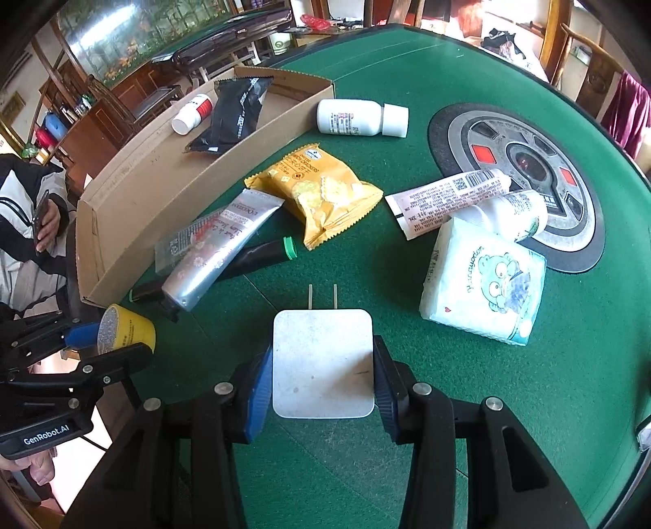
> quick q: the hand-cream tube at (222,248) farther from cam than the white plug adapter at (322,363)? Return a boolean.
True
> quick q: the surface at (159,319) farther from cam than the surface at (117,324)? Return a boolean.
True
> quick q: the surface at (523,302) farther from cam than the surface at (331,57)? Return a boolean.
False
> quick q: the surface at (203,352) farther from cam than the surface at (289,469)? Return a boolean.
True
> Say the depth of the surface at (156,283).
Looks like 0.162 m.
